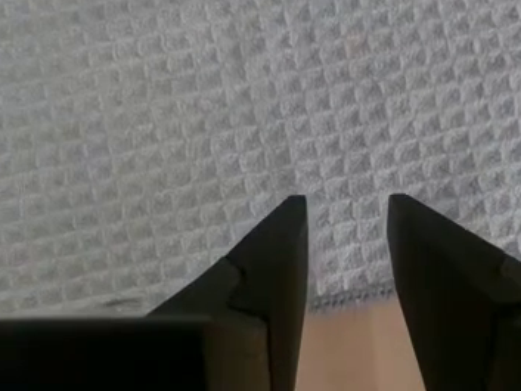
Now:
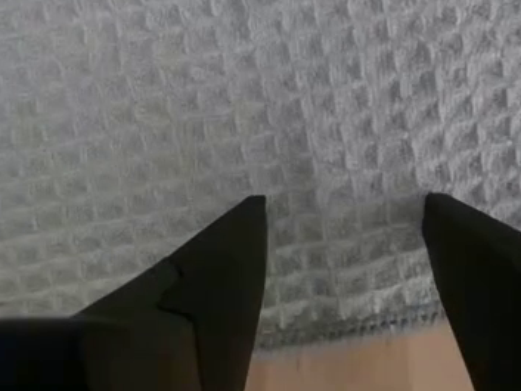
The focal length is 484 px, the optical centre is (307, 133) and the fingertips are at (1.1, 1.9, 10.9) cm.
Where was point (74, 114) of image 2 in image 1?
[108, 136]
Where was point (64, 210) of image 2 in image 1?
[98, 211]
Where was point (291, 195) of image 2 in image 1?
[278, 197]
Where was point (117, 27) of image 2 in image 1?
[144, 70]
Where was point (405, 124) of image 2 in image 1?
[364, 142]
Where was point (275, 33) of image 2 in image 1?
[264, 74]
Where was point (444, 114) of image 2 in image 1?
[394, 134]
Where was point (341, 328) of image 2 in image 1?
[318, 302]
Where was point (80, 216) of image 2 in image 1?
[111, 216]
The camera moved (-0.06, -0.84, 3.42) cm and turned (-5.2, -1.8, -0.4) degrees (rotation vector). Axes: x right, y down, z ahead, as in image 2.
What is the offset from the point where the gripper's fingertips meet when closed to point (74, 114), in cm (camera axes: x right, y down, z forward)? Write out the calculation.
In image 1: (108, 136)
Lens distortion: small
With the camera's turn undone = (108, 136) rotated by (5.2, 1.8, 0.4) degrees = (125, 91)
Shift in x = 125 - 74 = 51 px
Pixels from centre = 125 - 307 = -182 px
Depth = (focal length * move right - pixels from centre * move ahead) / shift = (484 * (-0.06) - (-182) * 3.42) / 51 = (-29.04 - (-622.44)) / 51 = 593.4 / 51 = 11.6 cm
Right of the camera = (x - centre x) * depth / focal length = (74 - 307) * 11.6 / 484 = -5.6 cm
Down from the camera = (y - centre y) * depth / focal length = (114 - 133) * 11.6 / 484 = -0.5 cm
From the fingertips = (right, down, depth) - fingertips = (-5.6, -0.5, 11.6) - (1.1, 1.9, 10.9) = (-6.7, -2.4, 0.7) cm
Is that point where the fingertips would close? no
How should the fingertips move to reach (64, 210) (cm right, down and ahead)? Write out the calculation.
In image 1: (98, 211)
Lens distortion: small
With the camera's turn undone = (98, 211) rotated by (5.2, 1.8, 0.4) degrees = (117, 164)
Shift in x = 117 - 64 = 53 px
Pixels from centre = 117 - 307 = -190 px
Depth = (focal length * move right - pixels from centre * move ahead) / shift = (484 * (-0.06) - (-190) * 3.42) / 53 = (-29.04 - (-649.8)) / 53 = 620.76 / 53 = 11.7 cm
Right of the camera = (x - centre x) * depth / focal length = (64 - 307) * 11.7 / 484 = -5.9 cm
Down from the camera = (y - centre y) * depth / focal length = (210 - 133) * 11.7 / 484 = 1.9 cm
From the fingertips = (right, down, depth) - fingertips = (-5.9, 1.9, 11.7) - (1.1, 1.9, 10.9) = (-7.0, 0.0, 0.8) cm
Is that point where the fingertips would close? no
